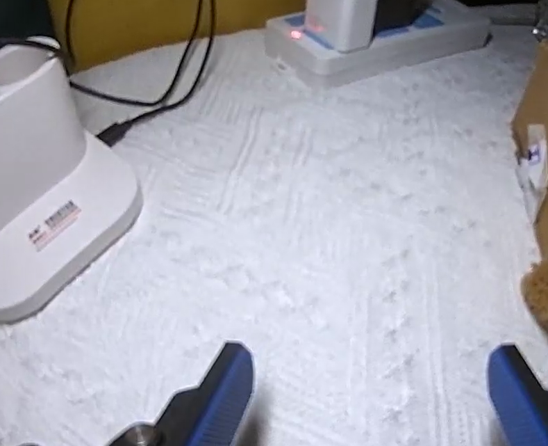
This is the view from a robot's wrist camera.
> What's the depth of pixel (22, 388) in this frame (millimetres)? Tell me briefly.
In camera coordinates, pixel (22, 388) has a depth of 142 millimetres.
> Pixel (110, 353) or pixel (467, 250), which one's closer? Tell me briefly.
Between pixel (467, 250) and pixel (110, 353), the lens is nearest to pixel (110, 353).
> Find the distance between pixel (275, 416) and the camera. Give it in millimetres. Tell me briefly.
Pixel (275, 416) lies at roughly 141 millimetres from the camera.
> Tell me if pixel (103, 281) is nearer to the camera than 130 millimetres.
No.
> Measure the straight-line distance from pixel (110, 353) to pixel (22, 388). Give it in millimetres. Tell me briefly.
The distance of pixel (110, 353) from pixel (22, 388) is about 44 millimetres.
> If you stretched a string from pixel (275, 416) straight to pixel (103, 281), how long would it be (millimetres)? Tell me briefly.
Pixel (275, 416) and pixel (103, 281) are 94 millimetres apart.
